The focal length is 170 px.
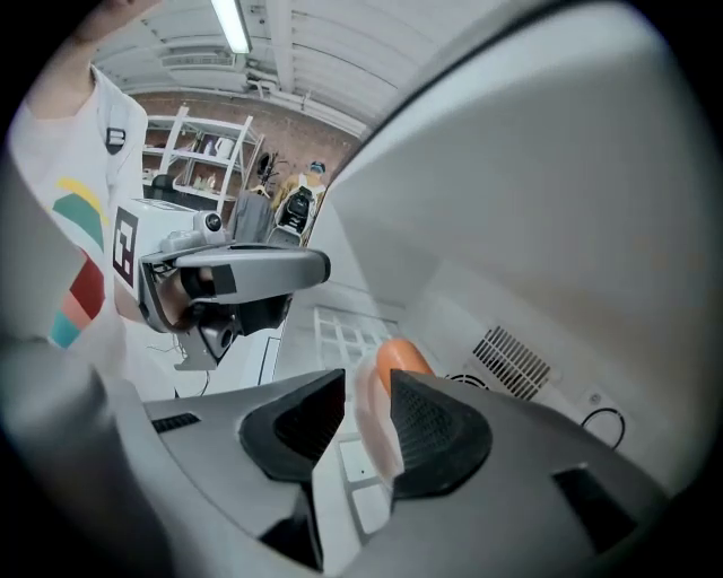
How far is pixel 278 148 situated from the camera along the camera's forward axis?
1.901 m

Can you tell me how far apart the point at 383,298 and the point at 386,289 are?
0.017 metres

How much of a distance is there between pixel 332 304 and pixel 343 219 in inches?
4.71

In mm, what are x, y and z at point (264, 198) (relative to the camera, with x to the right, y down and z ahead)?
(-1137, -1038, 1698)

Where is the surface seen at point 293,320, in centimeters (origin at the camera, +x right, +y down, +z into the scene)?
(-10.3, 4.9, 24.1)

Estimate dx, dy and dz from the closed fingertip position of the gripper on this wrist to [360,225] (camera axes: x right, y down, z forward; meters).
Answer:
(0.005, -0.129, 0.094)

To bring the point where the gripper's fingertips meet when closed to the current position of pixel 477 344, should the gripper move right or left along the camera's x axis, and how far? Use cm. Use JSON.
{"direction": "right", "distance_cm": 14.8}

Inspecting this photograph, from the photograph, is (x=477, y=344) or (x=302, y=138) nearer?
(x=477, y=344)

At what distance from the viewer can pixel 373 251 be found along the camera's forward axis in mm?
221

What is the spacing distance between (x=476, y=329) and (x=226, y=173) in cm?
253.0

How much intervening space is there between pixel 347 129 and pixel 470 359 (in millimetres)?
2920

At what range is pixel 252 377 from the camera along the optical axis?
0.395 meters

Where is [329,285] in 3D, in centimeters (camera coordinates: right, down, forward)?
(-4.6, -0.3, 23.3)

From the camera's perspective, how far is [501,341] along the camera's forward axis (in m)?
0.157

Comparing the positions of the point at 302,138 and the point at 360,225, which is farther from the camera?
the point at 302,138

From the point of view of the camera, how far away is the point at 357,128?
1.838 meters

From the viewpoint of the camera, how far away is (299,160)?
2.084m

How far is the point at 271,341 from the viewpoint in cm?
52.6

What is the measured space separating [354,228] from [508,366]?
237mm

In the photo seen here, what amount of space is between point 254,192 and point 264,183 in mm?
219

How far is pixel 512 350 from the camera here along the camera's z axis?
0.467ft

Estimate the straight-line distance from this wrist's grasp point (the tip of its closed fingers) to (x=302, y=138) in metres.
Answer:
3.014

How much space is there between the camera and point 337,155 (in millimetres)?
2193
